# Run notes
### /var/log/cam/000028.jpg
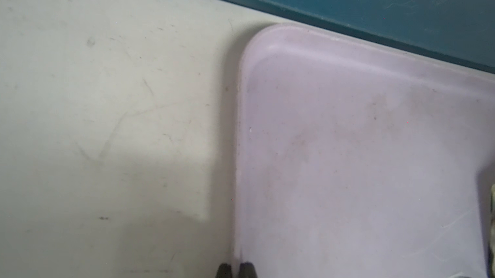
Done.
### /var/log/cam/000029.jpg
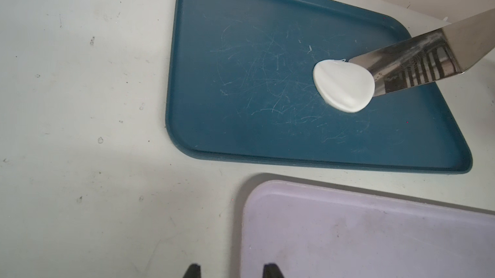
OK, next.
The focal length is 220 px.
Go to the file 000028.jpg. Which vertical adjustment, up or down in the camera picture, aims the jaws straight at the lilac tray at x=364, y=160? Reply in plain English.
Judging by the wrist camera, the tool tip reaches alignment with the lilac tray at x=364, y=160 by moving up.

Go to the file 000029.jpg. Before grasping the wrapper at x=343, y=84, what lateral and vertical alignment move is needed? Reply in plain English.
Pointing the fingers straight at the wrapper at x=343, y=84 calls for a shift of 13.8 cm right and 3.1 cm up.

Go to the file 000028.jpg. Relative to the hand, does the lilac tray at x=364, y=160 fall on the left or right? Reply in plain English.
The lateral correction needed for the lilac tray at x=364, y=160 is to the right.

